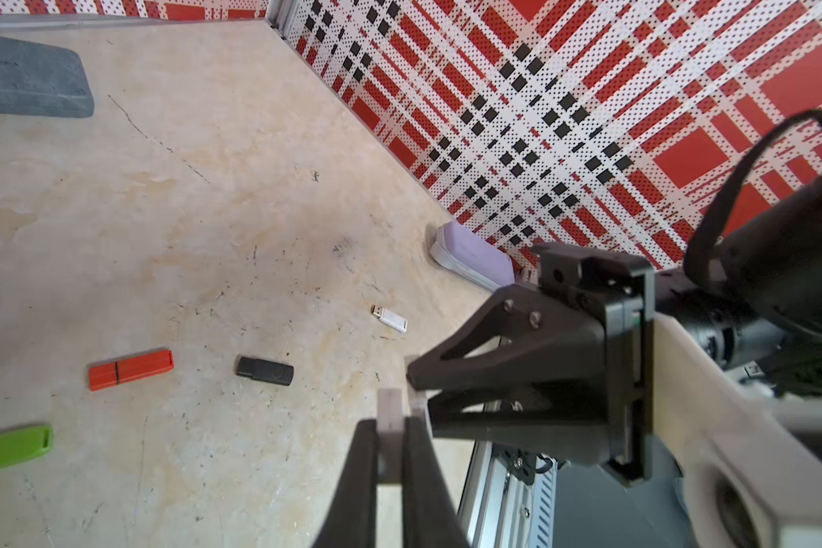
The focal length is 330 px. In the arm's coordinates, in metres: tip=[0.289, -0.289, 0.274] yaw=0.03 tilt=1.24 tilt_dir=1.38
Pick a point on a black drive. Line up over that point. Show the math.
Black drive: pixel (265, 370)
Going straight down, the gripper lands at: (210, 510)
Offset right in the picture ≈ 0.015 m
Offset up in the picture ≈ 0.105 m
Picture right, in the arm's axes = (cos(yaw), sin(yaw)) = (cos(0.03), sin(0.03)) = (1.000, 0.030)
Picture up, in the arm's axes = (-sin(yaw), cos(yaw)) = (-0.030, 1.000)
Move = offset right · picture right + offset up · picture up = 0.015 · (1.000, 0.030) + 0.105 · (-0.030, 1.000) = (0.012, 0.105) m
Target = tip + move = (0.289, -0.289) + (0.012, 0.105) = (0.301, -0.184) m
Distance to move = √(0.012² + 0.105²) = 0.106 m
Already lined up (within 0.02 m)? 0.106 ≥ 0.02, so no
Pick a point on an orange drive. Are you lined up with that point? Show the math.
Orange drive: pixel (129, 369)
Going straight down, the gripper lands at: (210, 510)
Offset right in the picture ≈ -0.092 m
Offset up in the picture ≈ 0.083 m
Picture right, in the arm's axes = (cos(yaw), sin(yaw)) = (cos(0.03), sin(0.03)) = (1.000, 0.030)
Picture up, in the arm's axes = (-sin(yaw), cos(yaw)) = (-0.030, 1.000)
Move = offset right · picture right + offset up · picture up = -0.092 · (1.000, 0.030) + 0.083 · (-0.030, 1.000) = (-0.094, 0.080) m
Target = tip + move = (0.289, -0.289) + (-0.094, 0.080) = (0.195, -0.209) m
Distance to move = √((-0.094)² + 0.080²) = 0.123 m
Lined up (within 0.02 m)? 0.123 ≥ 0.02, so no
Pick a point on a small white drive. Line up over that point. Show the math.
Small white drive: pixel (389, 318)
Going straight down, the gripper lands at: (210, 510)
Offset right in the picture ≈ 0.162 m
Offset up in the picture ≈ 0.204 m
Picture right, in the arm's axes = (cos(yaw), sin(yaw)) = (cos(0.03), sin(0.03)) = (1.000, 0.030)
Picture up, in the arm's axes = (-sin(yaw), cos(yaw)) = (-0.030, 1.000)
Move = offset right · picture right + offset up · picture up = 0.162 · (1.000, 0.030) + 0.204 · (-0.030, 1.000) = (0.156, 0.209) m
Target = tip + move = (0.289, -0.289) + (0.156, 0.209) = (0.445, -0.080) m
Distance to move = √(0.156² + 0.209²) = 0.261 m
Already lined up (within 0.02 m)? 0.261 ≥ 0.02, so no
